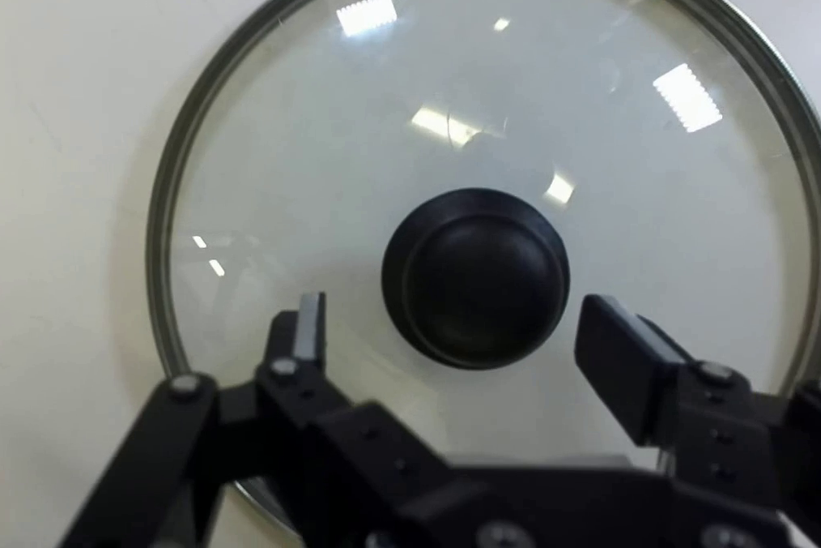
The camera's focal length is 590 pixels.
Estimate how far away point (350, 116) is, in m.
0.227
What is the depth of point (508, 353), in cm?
19.4
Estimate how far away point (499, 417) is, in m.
0.231
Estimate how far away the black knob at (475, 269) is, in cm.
19.8
